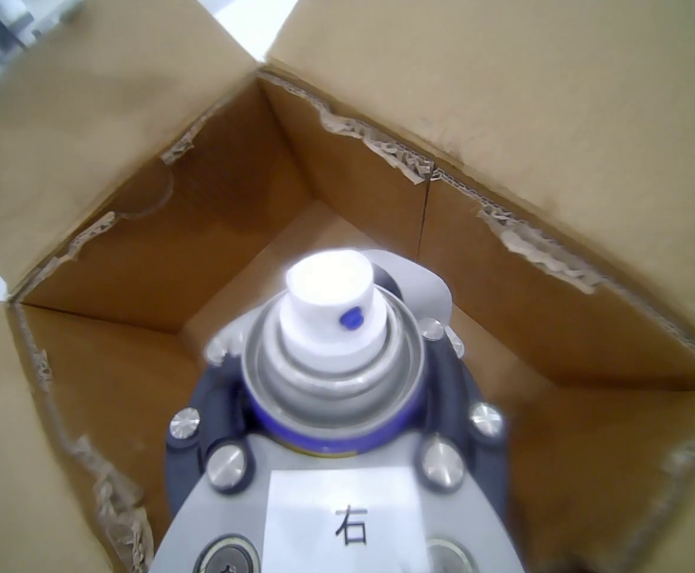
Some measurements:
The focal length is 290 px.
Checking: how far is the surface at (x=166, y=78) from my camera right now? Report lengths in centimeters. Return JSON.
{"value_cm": 17.5}
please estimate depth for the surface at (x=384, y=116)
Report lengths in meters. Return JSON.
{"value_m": 0.143}
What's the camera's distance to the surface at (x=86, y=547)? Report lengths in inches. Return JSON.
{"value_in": 4.4}
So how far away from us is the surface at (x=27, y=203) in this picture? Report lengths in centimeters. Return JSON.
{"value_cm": 16.6}
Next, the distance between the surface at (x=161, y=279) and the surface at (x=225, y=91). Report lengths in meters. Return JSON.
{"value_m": 0.163}
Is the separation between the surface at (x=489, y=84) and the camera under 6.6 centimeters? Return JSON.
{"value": false}
